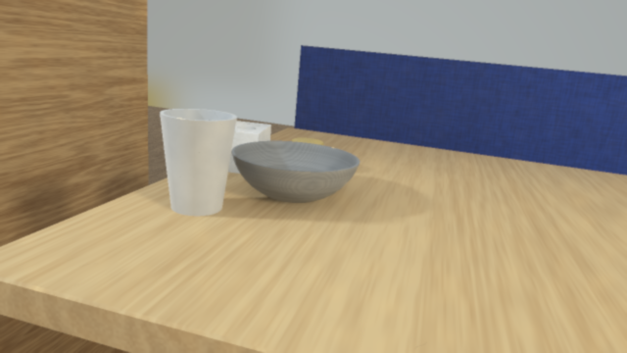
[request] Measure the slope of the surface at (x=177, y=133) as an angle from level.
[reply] 83°.
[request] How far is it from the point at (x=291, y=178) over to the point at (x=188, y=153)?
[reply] 10.4 cm.
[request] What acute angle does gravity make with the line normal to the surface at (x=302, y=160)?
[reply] 57°.
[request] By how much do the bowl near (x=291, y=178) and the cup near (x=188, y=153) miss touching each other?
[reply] 1.5 cm.
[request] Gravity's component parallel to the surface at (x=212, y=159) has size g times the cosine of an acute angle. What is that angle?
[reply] 7°.
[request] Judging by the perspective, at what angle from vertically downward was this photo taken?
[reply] 74°.
